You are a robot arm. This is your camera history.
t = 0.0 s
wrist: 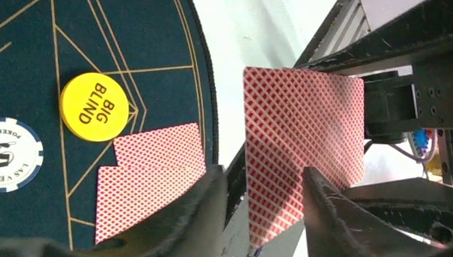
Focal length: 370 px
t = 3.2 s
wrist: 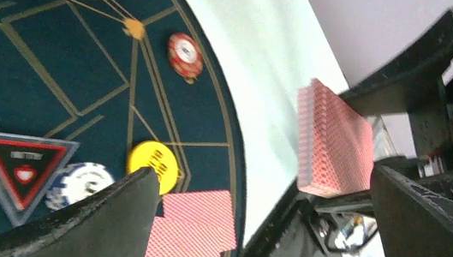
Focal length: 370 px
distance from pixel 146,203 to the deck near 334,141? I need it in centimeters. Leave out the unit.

12.9

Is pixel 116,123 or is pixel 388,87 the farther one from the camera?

pixel 116,123

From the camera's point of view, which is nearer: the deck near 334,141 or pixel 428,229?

pixel 428,229

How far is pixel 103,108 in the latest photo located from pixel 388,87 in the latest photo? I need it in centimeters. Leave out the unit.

23.9

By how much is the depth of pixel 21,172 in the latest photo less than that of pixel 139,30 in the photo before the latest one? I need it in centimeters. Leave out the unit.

4.7

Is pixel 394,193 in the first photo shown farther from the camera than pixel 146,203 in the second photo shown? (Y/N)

Y

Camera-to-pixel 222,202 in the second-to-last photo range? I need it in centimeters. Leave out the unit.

13.5

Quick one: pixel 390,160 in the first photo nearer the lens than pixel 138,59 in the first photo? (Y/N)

N

